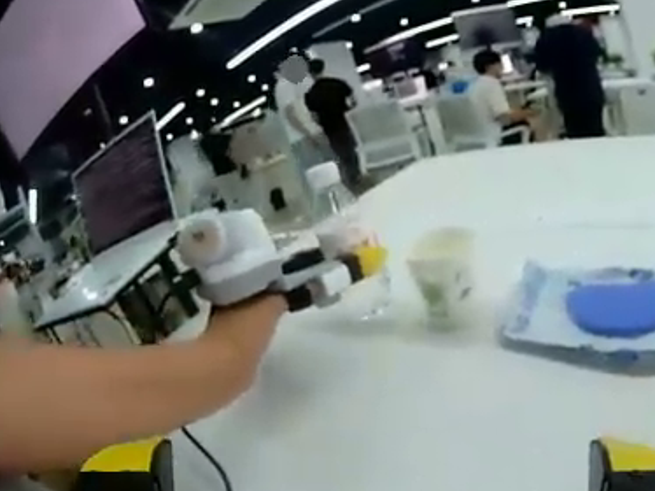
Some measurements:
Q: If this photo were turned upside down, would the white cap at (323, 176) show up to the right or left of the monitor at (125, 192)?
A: left
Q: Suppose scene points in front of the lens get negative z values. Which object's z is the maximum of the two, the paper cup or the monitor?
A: the paper cup
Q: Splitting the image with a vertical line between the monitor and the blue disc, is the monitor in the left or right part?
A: left
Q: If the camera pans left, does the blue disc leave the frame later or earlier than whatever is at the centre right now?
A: earlier
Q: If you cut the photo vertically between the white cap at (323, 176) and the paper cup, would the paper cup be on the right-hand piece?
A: yes
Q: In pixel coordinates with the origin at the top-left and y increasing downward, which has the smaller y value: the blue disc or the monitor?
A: the monitor
